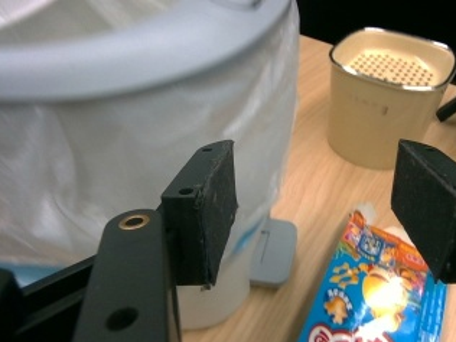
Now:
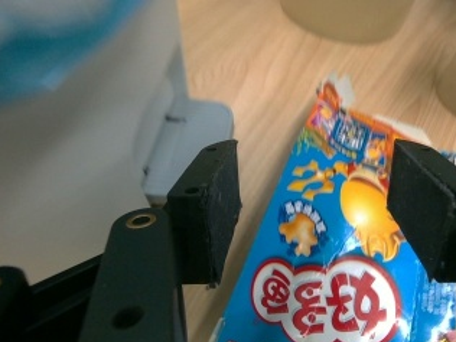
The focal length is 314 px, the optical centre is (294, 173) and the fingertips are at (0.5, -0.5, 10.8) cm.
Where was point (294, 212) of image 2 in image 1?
[333, 295]
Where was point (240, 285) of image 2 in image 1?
[301, 338]
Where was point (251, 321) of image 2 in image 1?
out of view
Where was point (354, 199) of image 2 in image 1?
[371, 289]
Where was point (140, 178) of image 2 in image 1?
[247, 269]
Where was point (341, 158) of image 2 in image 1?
[364, 260]
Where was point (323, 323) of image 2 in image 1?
out of view
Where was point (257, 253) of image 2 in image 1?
[310, 319]
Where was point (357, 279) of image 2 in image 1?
[371, 341]
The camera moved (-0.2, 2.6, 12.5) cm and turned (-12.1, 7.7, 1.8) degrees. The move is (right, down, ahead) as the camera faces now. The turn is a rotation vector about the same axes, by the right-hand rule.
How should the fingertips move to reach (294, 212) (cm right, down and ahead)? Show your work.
Same point in image 1: (333, 295)
Lens distortion: small, but the point shifts too little to triangulate reliably
Depth ≈ 16.4 cm
Right of the camera = (x - centre x) * depth / focal length = (294 - 294) * 16.4 / 314 = 0.0 cm
Down from the camera = (y - centre y) * depth / focal length = (212 - 173) * 16.4 / 314 = 2.0 cm
Offset = (right, down, depth) - fingertips = (0.0, 2.0, 16.4) - (0.5, -0.5, 10.8) = (-0.5, 2.5, 5.6) cm
Would closing now pinch that exact spot? no
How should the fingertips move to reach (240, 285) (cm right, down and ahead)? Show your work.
Same point in image 1: (301, 338)
Lens distortion: small
Corrected for the turn = (301, 338) rotated by (12.1, -7.7, -1.8) degrees = (263, 262)
Parallax in x = 263 - 240 = 23 px
Pixels from centre = 263 - 294 = -31 px
Depth = (focal length * move right - pixels from centre * move ahead) / parallax = (314 * (-0.2) - (-31) * 12.5) / 23 = (-62.8 - (-387.5)) / 23 = 324.7 / 23 = 14.1 cm
Right of the camera = (x - centre x) * depth / focal length = (240 - 294) * 14.1 / 314 = -2.4 cm
Down from the camera = (y - centre y) * depth / focal length = (285 - 173) * 14.1 / 314 = 5.0 cm
Offset = (right, down, depth) - fingertips = (-2.4, 5.0, 14.1) - (0.5, -0.5, 10.8) = (-2.9, 5.5, 3.3) cm
Would closing now pinch that exact spot? no
